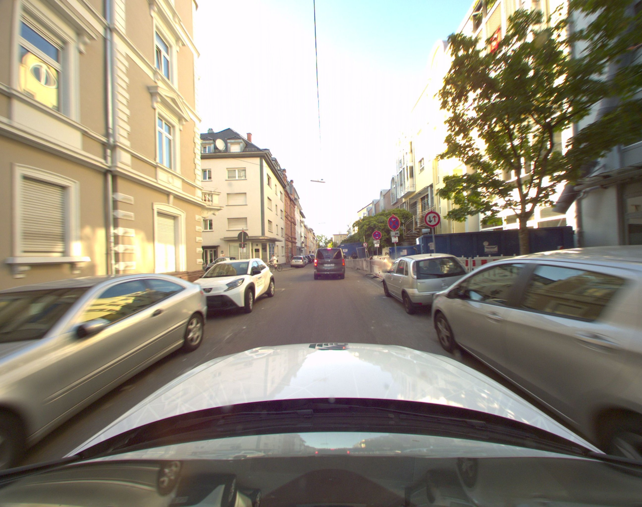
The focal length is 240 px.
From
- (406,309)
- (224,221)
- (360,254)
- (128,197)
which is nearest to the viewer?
(406,309)

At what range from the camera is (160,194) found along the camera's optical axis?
30.8 feet

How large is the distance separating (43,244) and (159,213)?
4136mm

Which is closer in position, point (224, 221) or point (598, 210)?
point (598, 210)

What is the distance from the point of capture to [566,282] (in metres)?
2.12

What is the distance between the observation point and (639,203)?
9.51 meters

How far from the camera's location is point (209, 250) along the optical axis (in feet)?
94.2

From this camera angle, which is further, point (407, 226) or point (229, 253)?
point (229, 253)

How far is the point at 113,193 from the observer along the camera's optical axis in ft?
24.3

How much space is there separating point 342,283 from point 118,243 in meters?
8.95

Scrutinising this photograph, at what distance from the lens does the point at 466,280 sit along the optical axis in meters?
3.26

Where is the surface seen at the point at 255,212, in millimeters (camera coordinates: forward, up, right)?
(26167, 4228, -7563)

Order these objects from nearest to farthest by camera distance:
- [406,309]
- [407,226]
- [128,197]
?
[406,309] < [128,197] < [407,226]

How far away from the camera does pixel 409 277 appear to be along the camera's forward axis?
5.91 m

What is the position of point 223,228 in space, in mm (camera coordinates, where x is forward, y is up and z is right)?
(26094, 2500, -11052)

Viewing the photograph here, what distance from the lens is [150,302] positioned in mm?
3254

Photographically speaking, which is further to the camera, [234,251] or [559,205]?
[234,251]

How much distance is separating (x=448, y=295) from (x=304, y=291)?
24.0 ft

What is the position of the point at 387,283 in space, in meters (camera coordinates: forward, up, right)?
(7.99, -1.03, 2.06)

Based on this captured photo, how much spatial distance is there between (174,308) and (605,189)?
44.7 feet

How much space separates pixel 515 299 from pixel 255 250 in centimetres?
3121

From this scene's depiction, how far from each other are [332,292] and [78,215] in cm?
794

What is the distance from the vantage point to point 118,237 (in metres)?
7.44
